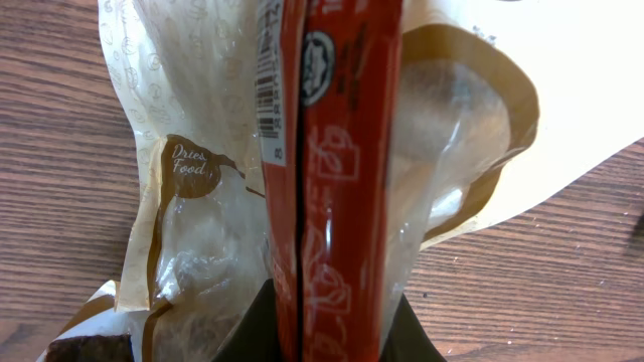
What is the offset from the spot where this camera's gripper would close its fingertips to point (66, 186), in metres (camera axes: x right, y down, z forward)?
(-0.101, -0.032, 0.033)

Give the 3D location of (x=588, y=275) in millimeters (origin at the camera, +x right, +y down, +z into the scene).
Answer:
(136, 48, 166)

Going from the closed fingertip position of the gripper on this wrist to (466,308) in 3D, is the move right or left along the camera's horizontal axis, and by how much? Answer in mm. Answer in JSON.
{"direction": "right", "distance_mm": 72}

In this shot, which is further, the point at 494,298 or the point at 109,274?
the point at 494,298

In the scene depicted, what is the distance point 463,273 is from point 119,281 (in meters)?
0.156

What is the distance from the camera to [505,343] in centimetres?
16.9

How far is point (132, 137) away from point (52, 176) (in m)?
0.035

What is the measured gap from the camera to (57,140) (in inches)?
4.91

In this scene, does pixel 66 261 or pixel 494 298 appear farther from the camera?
pixel 494 298

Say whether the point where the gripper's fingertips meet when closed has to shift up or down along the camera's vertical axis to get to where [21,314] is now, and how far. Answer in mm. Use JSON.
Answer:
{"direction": "down", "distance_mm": 22}

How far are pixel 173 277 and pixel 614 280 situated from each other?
21.2cm

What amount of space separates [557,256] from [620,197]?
4.2cm

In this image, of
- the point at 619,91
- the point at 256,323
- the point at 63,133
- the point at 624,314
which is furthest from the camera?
the point at 624,314

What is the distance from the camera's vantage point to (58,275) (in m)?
0.135

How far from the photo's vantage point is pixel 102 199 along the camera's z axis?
0.430 feet

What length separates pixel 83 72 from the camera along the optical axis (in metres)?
0.121

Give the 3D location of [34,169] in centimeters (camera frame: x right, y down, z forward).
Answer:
(-11.2, -0.5, 12.6)

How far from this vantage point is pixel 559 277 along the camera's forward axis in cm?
16.5

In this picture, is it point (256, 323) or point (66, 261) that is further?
point (66, 261)

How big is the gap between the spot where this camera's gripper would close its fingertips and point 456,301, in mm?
96

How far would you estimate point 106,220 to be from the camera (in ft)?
0.436

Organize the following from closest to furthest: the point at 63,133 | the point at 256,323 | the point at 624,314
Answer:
1. the point at 256,323
2. the point at 63,133
3. the point at 624,314

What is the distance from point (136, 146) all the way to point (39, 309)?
84 millimetres

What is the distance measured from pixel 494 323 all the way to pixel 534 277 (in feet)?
0.102

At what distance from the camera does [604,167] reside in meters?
0.155

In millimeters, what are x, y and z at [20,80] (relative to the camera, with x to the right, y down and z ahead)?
(-111, -37, 119)

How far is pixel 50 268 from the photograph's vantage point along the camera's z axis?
0.134 meters
